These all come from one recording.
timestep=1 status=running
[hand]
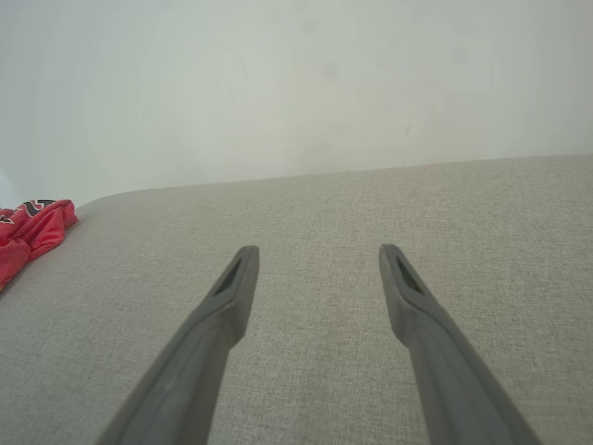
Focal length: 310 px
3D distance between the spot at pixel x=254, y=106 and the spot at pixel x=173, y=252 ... 34.8 cm.
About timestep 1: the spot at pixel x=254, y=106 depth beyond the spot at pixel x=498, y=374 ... 43.1 cm.
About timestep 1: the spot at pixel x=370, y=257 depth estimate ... 21.8 cm.
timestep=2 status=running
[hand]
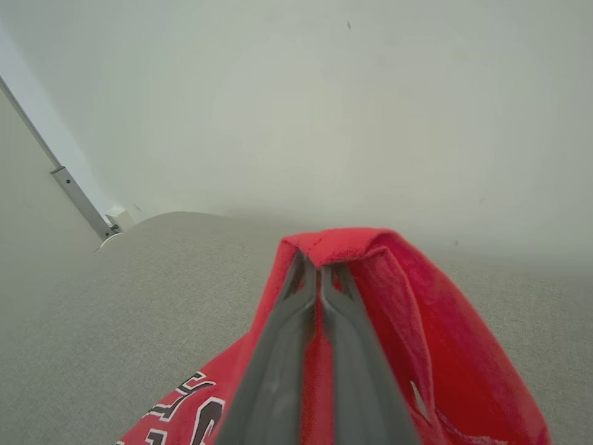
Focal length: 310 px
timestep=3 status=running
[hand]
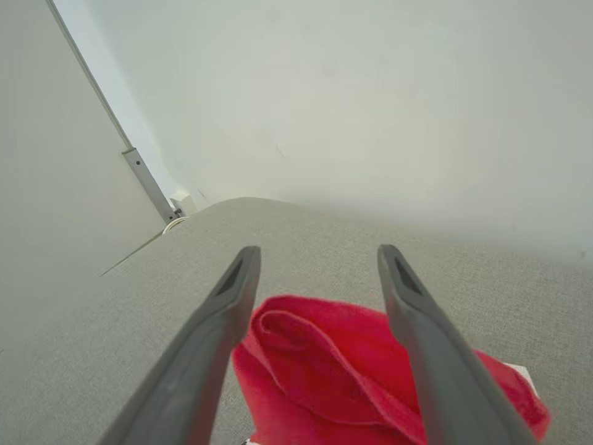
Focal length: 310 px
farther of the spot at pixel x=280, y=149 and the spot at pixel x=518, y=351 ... The spot at pixel x=280, y=149.
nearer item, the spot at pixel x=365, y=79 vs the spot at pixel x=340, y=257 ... The spot at pixel x=340, y=257.
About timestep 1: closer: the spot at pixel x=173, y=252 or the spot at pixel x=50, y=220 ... The spot at pixel x=173, y=252.
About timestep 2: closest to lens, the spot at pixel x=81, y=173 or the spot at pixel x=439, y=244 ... The spot at pixel x=439, y=244.
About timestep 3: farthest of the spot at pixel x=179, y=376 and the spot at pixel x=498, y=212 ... The spot at pixel x=498, y=212.
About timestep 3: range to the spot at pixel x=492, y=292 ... 21.3 cm.
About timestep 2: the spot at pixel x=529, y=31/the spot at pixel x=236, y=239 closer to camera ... The spot at pixel x=529, y=31.
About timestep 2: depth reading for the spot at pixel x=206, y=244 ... 44.2 cm.
